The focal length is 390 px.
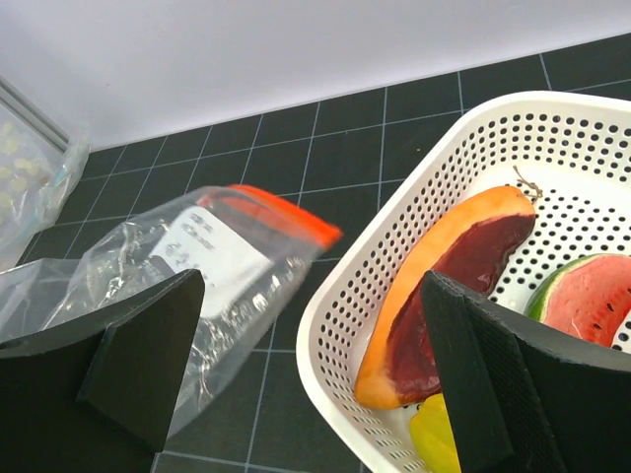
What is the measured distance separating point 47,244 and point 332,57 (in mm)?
580

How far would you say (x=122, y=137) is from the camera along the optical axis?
77.8 centimetres

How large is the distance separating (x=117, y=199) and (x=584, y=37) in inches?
29.32

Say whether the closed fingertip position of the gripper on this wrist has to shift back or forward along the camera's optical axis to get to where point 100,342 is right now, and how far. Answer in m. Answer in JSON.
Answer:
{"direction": "back", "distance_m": 0.069}

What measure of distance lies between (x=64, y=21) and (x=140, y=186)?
0.899 feet

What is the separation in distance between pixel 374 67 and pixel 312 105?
0.370 feet

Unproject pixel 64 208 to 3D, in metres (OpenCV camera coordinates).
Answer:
(-0.475, -0.052, 0.719)

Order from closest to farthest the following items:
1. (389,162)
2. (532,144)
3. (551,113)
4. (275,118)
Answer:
(551,113)
(532,144)
(389,162)
(275,118)

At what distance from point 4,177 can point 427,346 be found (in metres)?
0.777

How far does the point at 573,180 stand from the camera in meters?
0.388

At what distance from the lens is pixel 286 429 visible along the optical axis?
0.360 metres

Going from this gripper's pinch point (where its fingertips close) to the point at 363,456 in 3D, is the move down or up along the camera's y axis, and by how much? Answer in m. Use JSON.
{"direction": "down", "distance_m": 0.125}

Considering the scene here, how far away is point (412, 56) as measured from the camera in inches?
22.03

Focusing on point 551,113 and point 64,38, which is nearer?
point 551,113

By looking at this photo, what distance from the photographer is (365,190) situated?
48.7 centimetres

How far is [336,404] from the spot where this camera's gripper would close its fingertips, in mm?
163

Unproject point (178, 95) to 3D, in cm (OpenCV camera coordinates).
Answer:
(-24.4, -24.9, 67.9)

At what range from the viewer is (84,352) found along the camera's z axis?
0.075m

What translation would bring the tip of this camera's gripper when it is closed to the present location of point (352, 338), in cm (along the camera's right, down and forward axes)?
(3.6, 7.8, 21.3)

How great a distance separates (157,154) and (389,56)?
0.441 metres

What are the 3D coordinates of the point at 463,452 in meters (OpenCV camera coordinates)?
(0.042, 0.061, 0.108)

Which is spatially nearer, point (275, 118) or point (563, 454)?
point (563, 454)

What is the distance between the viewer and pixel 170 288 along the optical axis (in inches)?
4.68

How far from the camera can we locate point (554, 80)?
0.479 metres

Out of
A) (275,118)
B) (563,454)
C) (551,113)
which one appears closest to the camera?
(563,454)

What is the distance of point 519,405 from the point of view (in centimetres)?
7.9

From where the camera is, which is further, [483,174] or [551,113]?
[483,174]
